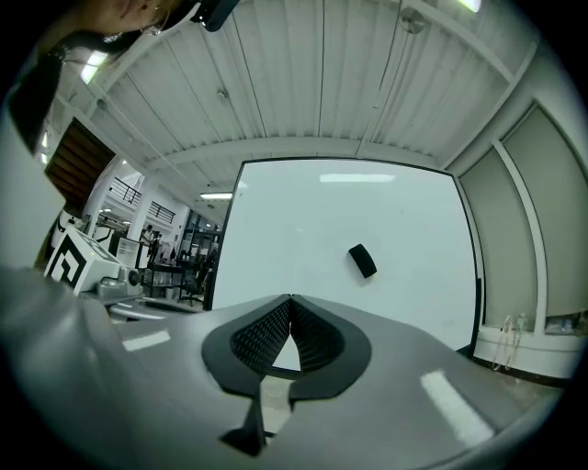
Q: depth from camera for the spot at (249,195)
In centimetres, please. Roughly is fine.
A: About 54 cm from the camera.
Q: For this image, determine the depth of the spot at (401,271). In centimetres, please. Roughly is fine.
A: 39 cm, roughly.
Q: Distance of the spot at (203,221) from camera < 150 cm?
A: nope
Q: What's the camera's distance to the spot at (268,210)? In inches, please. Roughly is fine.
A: Its depth is about 20 in.
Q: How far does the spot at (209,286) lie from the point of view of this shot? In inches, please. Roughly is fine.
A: Approximately 18 in.
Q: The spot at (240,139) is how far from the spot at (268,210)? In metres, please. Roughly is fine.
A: About 1.76 m apart.
